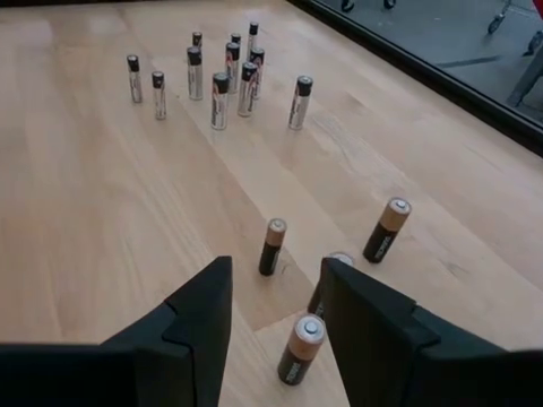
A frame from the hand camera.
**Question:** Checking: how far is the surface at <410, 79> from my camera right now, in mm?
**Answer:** 458 millimeters.

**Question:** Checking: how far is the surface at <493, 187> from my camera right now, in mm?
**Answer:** 325 millimeters.

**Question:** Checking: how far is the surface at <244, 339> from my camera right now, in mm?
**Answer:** 192 millimeters.

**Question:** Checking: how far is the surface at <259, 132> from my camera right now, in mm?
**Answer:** 332 millimeters.

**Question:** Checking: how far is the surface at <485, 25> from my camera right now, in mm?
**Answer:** 3291 millimeters.

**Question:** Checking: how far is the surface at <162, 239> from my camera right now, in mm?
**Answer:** 231 millimeters.

